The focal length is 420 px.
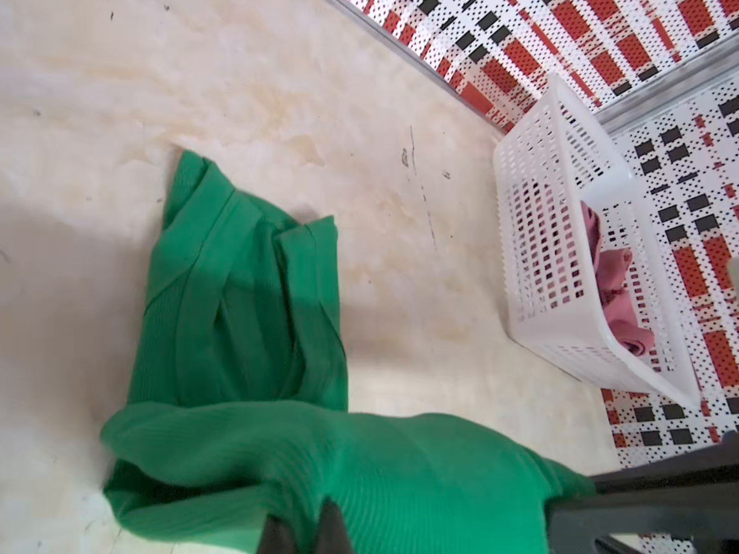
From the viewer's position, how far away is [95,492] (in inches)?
7.09

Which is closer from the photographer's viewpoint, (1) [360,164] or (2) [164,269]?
(2) [164,269]

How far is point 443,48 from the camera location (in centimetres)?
63.0

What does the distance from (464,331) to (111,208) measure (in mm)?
342

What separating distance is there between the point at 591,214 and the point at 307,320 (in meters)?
0.483

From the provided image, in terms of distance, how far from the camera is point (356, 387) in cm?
32.1

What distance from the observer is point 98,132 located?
0.763ft

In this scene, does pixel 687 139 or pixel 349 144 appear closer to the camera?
pixel 349 144

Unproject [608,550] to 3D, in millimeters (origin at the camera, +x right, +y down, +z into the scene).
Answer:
(82, 91, 162)

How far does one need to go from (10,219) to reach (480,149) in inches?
22.08

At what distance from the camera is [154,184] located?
9.83 inches

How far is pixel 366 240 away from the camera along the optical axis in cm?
38.3

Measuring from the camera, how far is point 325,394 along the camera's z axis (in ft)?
0.895

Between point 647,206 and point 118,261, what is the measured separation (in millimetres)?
728

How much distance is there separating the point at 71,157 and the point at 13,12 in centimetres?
8.7

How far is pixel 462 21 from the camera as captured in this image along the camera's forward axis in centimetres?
60.0

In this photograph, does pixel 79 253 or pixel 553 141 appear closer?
pixel 79 253

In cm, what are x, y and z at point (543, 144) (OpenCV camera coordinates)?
(19.9, -14.7, 54.9)

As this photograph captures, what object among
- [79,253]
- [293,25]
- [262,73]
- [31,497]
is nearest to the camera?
[31,497]

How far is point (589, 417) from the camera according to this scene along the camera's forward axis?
0.601 m

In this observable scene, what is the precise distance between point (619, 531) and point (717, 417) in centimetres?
59.1

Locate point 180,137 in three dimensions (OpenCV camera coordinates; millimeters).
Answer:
(-130, -89, 274)

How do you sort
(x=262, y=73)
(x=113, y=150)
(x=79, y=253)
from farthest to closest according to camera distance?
1. (x=262, y=73)
2. (x=113, y=150)
3. (x=79, y=253)
